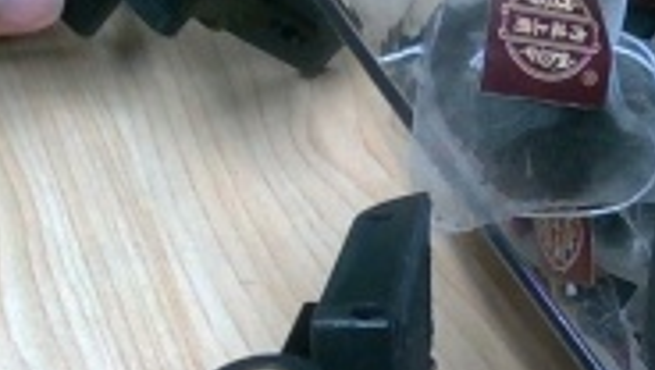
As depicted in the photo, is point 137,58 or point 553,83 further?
point 137,58

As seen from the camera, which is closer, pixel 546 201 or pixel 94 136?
pixel 546 201

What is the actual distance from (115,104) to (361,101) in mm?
72

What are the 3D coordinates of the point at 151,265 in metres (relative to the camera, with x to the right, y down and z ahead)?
(-0.043, 0.020, 0.205)

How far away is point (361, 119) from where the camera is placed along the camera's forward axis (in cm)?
23.7

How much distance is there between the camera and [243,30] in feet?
0.72

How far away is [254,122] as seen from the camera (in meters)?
0.24

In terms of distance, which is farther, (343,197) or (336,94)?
(336,94)

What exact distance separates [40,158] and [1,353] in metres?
0.06

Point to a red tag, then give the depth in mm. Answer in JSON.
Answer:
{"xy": [549, 30], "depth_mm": 133}

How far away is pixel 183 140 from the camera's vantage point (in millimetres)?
232

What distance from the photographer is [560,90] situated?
0.13m

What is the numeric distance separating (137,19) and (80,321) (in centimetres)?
11.3

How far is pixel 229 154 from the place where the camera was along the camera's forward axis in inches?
9.00

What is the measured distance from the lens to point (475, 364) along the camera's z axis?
0.598ft

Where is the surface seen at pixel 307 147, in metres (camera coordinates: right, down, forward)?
(-0.005, -0.011, 0.230)

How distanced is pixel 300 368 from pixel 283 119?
0.17 m

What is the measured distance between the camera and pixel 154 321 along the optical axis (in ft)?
0.64
